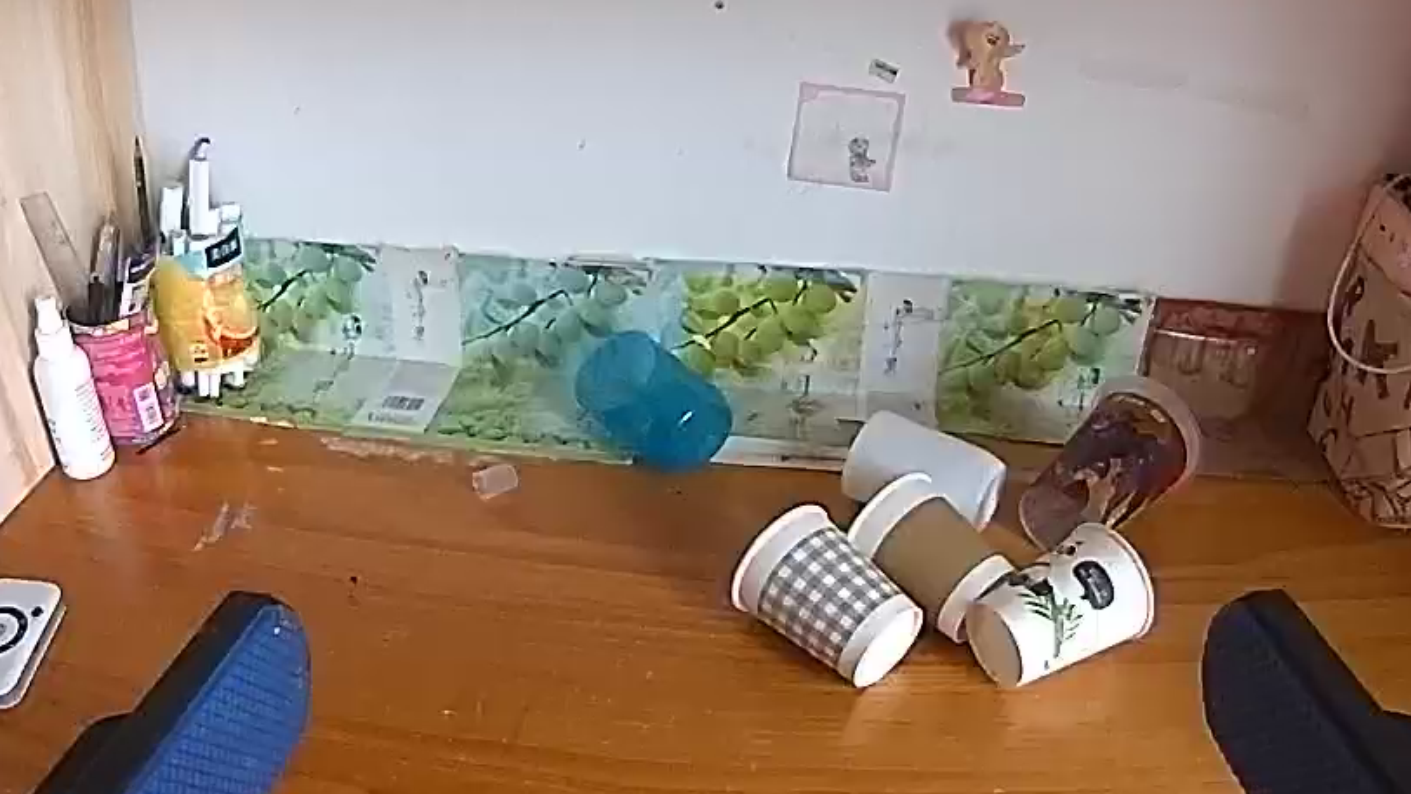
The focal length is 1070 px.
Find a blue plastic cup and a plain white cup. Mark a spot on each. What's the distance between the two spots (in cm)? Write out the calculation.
Blue plastic cup: pixel (652, 402), depth ≈ 69.2 cm
Plain white cup: pixel (927, 452), depth ≈ 64.4 cm
Difference in the image plane ≈ 17.4 cm
Depth difference = 69.2 - 64.4 = 4.8 cm
Total distance = √(difference in the image plane² + depth difference²) = √(17.4² + 4.8²) = 18.0 cm
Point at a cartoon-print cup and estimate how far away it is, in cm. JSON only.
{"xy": [1107, 463], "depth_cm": 61.9}
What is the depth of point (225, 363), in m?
0.735
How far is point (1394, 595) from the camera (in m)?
0.587
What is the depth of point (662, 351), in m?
0.727
